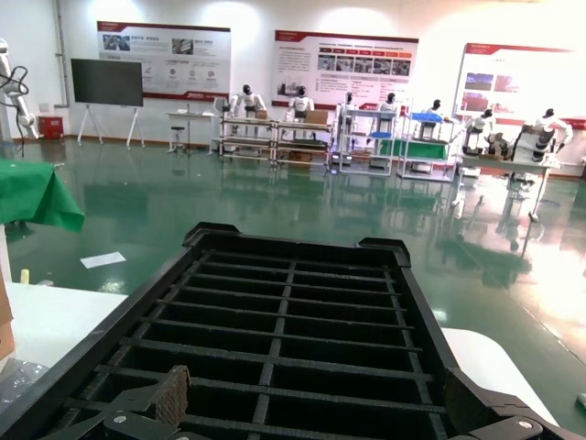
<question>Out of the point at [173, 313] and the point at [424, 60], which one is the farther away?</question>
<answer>The point at [424, 60] is the farther one.</answer>
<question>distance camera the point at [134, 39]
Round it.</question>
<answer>Maybe 21 feet.</answer>
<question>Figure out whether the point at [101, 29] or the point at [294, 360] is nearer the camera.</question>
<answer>The point at [294, 360] is closer to the camera.</answer>
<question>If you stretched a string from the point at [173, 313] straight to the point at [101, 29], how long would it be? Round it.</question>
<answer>They're about 25 feet apart.</answer>
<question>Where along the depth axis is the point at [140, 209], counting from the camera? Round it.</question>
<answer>12 feet from the camera.</answer>
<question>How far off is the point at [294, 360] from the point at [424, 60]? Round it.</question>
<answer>About 22 feet, straight-line.</answer>
